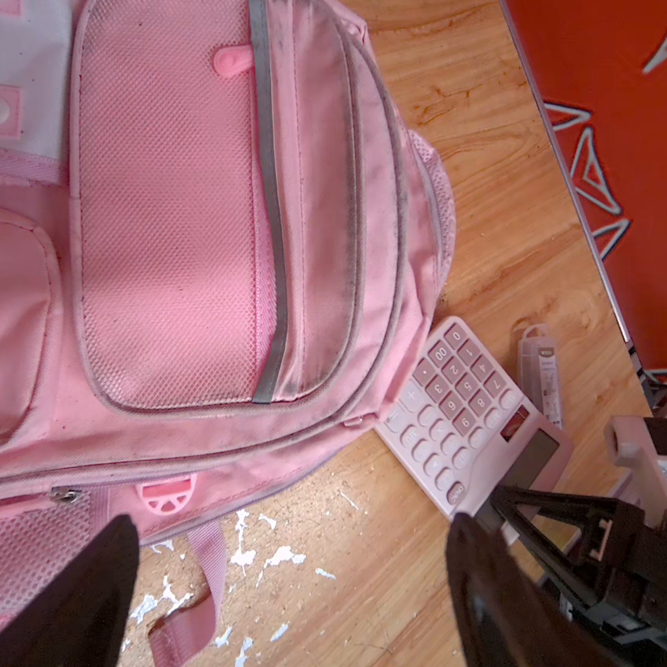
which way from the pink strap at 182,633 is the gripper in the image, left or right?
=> right
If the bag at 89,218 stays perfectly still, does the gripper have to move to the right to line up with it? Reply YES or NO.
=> NO
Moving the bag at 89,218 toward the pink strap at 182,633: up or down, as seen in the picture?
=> down
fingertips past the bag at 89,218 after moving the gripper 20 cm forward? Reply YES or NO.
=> YES
